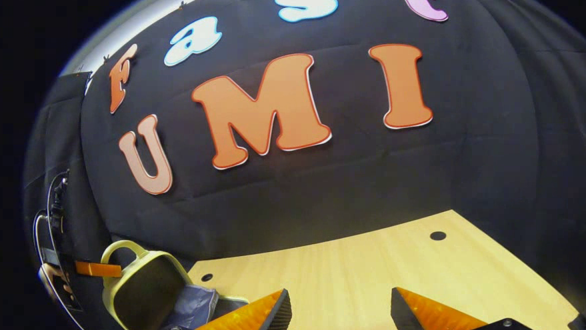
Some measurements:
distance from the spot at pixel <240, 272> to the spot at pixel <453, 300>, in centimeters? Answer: 66.3 cm
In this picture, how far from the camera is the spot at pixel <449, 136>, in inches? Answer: 21.8 in
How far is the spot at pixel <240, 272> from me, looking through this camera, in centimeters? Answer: 65.2 cm
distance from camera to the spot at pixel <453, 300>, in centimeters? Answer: 26.8 cm
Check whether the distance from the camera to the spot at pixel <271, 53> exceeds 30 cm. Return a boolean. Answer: True
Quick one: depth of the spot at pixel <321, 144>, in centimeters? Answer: 60.6 cm
